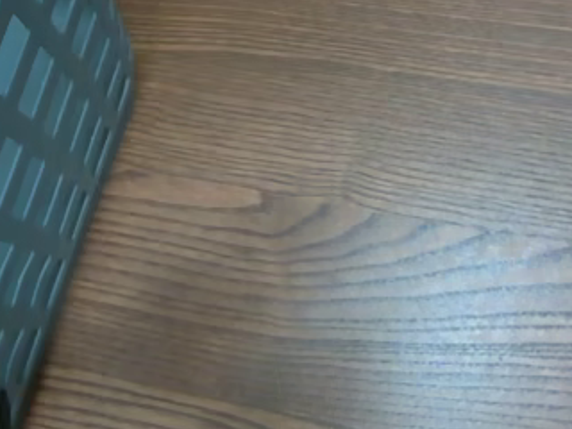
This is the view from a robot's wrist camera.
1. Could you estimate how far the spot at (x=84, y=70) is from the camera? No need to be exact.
28 cm or so.
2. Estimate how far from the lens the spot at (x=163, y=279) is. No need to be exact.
I'd say 34 cm.
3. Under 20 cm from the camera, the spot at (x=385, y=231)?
no
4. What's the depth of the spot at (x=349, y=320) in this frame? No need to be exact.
Approximately 33 cm.
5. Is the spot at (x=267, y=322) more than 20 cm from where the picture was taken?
yes
